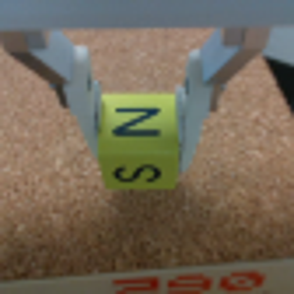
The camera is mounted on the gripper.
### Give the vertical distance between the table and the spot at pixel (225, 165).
0 millimetres.

